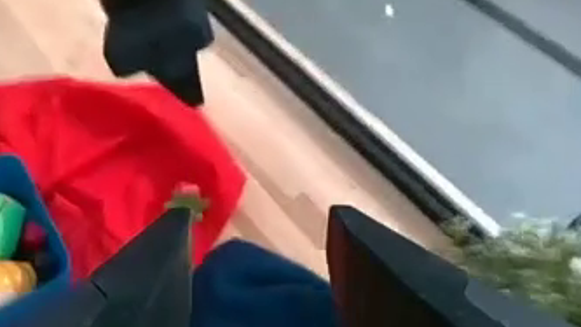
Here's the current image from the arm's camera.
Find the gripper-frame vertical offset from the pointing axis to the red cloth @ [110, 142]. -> Down: 143 mm.
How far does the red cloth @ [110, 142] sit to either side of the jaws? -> Left: 110 mm.
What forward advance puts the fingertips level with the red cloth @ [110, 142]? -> 406 mm.
